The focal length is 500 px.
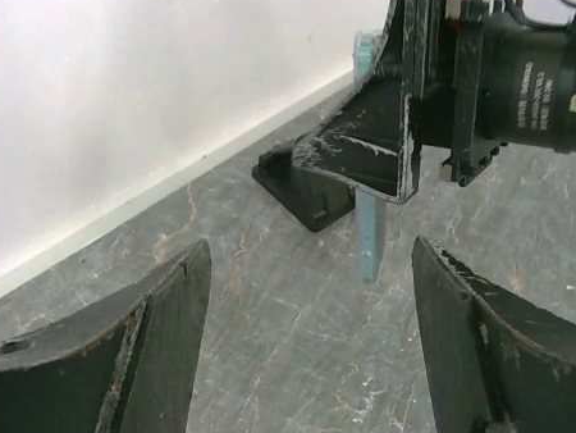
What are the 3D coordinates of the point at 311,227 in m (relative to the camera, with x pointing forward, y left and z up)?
(0.530, -0.025, -0.011)

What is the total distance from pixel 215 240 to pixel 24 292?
0.588 feet

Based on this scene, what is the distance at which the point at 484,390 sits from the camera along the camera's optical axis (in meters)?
0.09

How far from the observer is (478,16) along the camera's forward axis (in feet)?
0.68

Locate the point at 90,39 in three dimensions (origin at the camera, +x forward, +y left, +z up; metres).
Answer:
(0.430, 0.169, 0.152)

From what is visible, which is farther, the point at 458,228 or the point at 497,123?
the point at 458,228

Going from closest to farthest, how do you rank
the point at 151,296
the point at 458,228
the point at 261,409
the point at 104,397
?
the point at 104,397, the point at 151,296, the point at 261,409, the point at 458,228

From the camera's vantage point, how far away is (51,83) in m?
0.43

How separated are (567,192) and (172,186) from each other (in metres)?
0.47

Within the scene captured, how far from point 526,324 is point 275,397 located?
365 mm

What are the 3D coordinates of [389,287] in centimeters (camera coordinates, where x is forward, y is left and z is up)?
(49.2, -10.0, -6.9)

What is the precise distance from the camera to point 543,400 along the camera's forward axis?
63 mm

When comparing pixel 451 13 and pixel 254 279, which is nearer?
pixel 451 13

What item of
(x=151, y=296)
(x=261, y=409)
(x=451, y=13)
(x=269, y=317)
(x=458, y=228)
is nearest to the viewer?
(x=151, y=296)

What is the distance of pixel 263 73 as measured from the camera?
618mm

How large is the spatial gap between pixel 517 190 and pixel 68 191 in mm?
498

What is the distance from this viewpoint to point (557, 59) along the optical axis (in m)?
0.21

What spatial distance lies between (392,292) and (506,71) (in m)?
0.30

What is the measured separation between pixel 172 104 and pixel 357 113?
33.5 centimetres

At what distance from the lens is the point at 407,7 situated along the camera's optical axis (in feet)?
0.66

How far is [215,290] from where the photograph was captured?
0.48 metres

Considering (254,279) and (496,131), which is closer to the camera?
(496,131)

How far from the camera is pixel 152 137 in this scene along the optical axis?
546 mm
